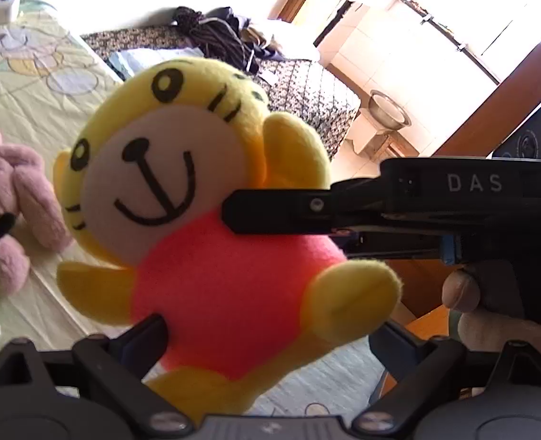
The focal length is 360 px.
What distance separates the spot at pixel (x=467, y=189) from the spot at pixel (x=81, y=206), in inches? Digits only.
5.7
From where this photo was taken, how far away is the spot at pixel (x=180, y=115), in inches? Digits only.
5.2
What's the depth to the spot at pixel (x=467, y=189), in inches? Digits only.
3.9
